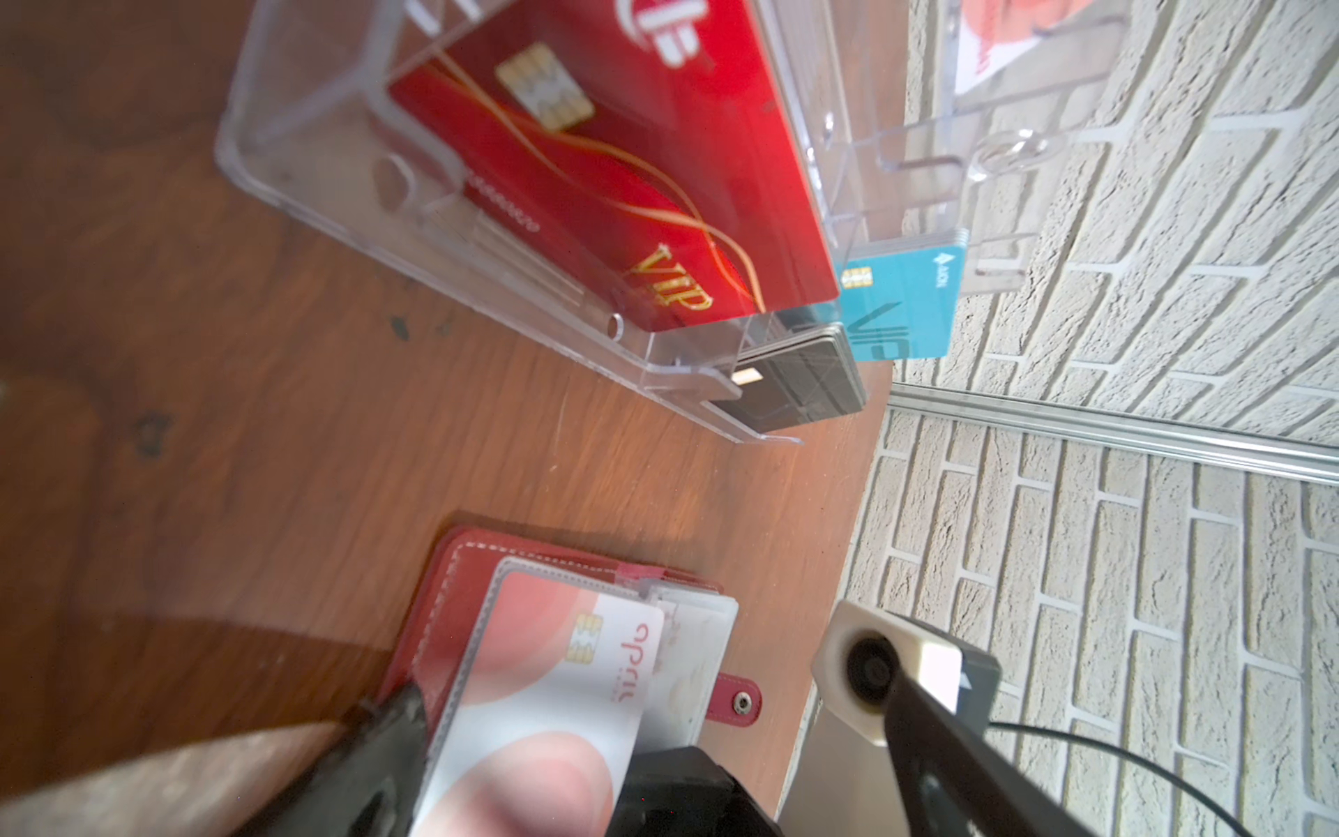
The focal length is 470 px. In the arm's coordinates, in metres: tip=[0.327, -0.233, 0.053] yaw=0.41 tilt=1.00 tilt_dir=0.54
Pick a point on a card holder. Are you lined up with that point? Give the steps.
Card holder: at (448, 594)
Going straight down, the gripper lands at: (547, 647)
Offset right in the picture ≈ -0.015 m
Offset up in the picture ≈ 0.018 m
Picture right, in the arm's axes = (cos(yaw), sin(yaw)) = (cos(0.41), sin(0.41)) = (0.917, 0.399)
Picture up, in the arm's axes = (-sin(yaw), cos(yaw)) = (-0.399, 0.917)
Move = offset right × picture right + offset up × picture up = -0.015 × (0.917, 0.399) + 0.018 × (-0.399, 0.917) = (-0.021, 0.011) m
Goal = tip + move = (0.327, -0.233) + (-0.021, 0.011) = (0.306, -0.222) m
Length of the move = √((-0.021)² + 0.011²) = 0.024 m
Lined up (within 0.02 m)? 0.024 ≥ 0.02, so no
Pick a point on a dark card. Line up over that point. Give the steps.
Dark card: at (805, 377)
Going straight down, the gripper lands at: (547, 647)
Offset right in the picture ≈ 0.089 m
Offset up in the picture ≈ 0.044 m
Picture right, in the arm's axes = (cos(yaw), sin(yaw)) = (cos(0.41), sin(0.41)) = (0.917, 0.399)
Picture up, in the arm's axes = (-sin(yaw), cos(yaw)) = (-0.399, 0.917)
Move = offset right × picture right + offset up × picture up = 0.089 × (0.917, 0.399) + 0.044 × (-0.399, 0.917) = (0.064, 0.076) m
Goal = tip + move = (0.327, -0.233) + (0.064, 0.076) = (0.391, -0.157) m
Length of the move = √(0.064² + 0.076²) = 0.099 m
Lined up before the move (within 0.02 m)? 0.099 ≥ 0.02, so no
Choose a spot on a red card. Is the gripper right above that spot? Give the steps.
Red card: at (639, 181)
Going straight down, the gripper lands at: (547, 647)
Offset right in the picture ≈ 0.010 m
Offset up in the picture ≈ 0.090 m
Picture right, in the arm's axes = (cos(yaw), sin(yaw)) = (cos(0.41), sin(0.41)) = (0.917, 0.399)
Picture up, in the arm's axes = (-sin(yaw), cos(yaw)) = (-0.399, 0.917)
Move = offset right × picture right + offset up × picture up = 0.010 × (0.917, 0.399) + 0.090 × (-0.399, 0.917) = (-0.027, 0.087) m
Goal = tip + move = (0.327, -0.233) + (-0.027, 0.087) = (0.300, -0.146) m
Length of the move = √((-0.027)² + 0.087²) = 0.091 m
Lined up (within 0.02 m)? 0.091 ≥ 0.02, so no
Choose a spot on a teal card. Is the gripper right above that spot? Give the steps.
Teal card: at (906, 305)
Going straight down, the gripper lands at: (547, 647)
Offset right in the picture ≈ 0.113 m
Offset up in the picture ≈ 0.064 m
Picture right, in the arm's axes = (cos(yaw), sin(yaw)) = (cos(0.41), sin(0.41)) = (0.917, 0.399)
Picture up, in the arm's axes = (-sin(yaw), cos(yaw)) = (-0.399, 0.917)
Move = offset right × picture right + offset up × picture up = 0.113 × (0.917, 0.399) + 0.064 × (-0.399, 0.917) = (0.078, 0.104) m
Goal = tip + move = (0.327, -0.233) + (0.078, 0.104) = (0.405, -0.129) m
Length of the move = √(0.078² + 0.104²) = 0.130 m
Lined up (within 0.02 m)? 0.130 ≥ 0.02, so no
